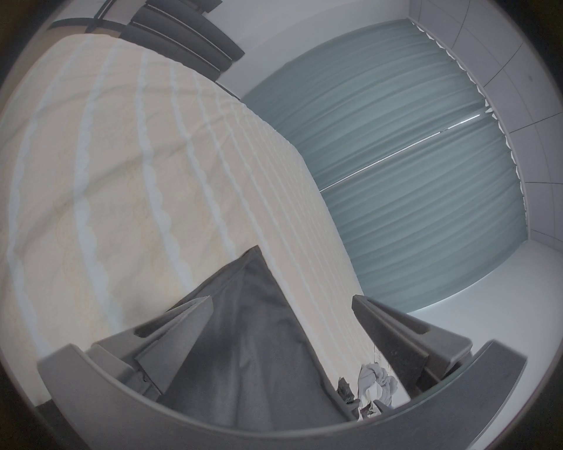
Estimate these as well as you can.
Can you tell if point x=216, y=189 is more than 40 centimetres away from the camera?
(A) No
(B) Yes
A

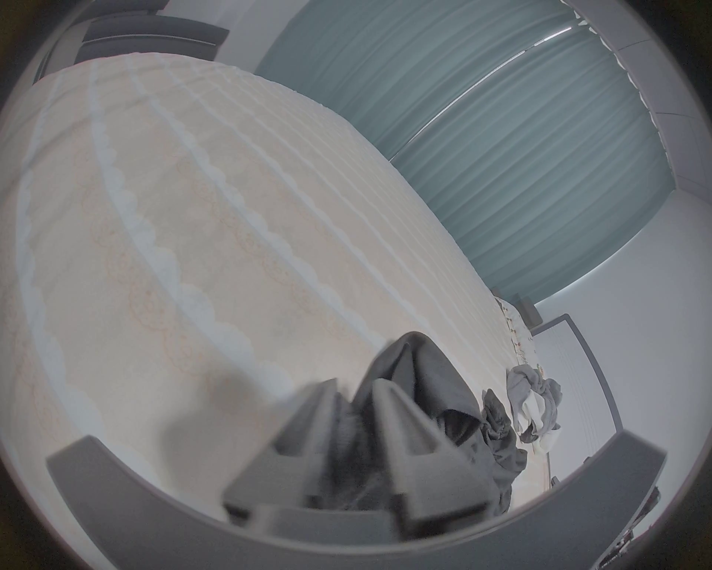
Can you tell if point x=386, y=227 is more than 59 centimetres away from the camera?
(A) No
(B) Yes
A

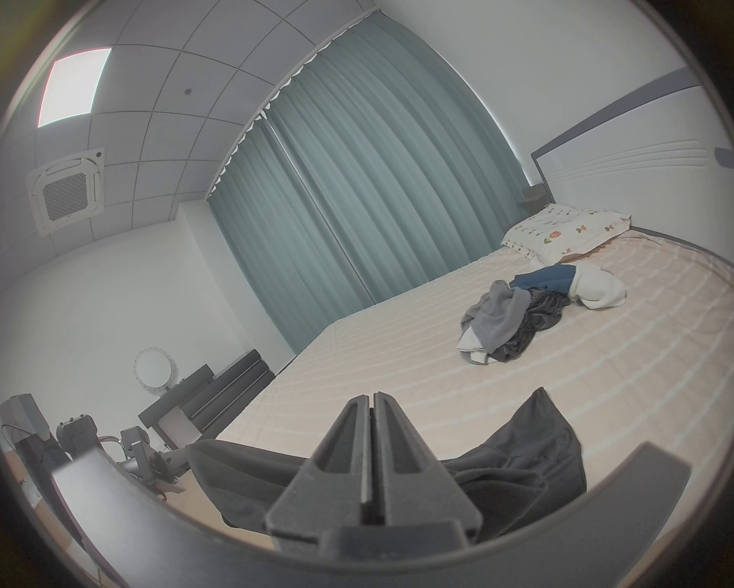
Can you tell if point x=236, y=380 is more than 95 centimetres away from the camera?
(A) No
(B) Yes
B

